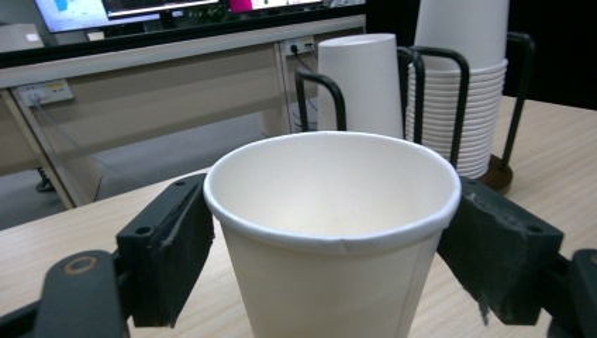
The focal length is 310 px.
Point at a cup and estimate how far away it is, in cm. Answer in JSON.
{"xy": [332, 202], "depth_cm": 11.6}
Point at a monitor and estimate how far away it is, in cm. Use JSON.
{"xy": [66, 14], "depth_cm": 303.5}
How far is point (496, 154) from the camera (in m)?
0.341
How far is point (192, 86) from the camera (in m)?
1.425
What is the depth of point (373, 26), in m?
1.070
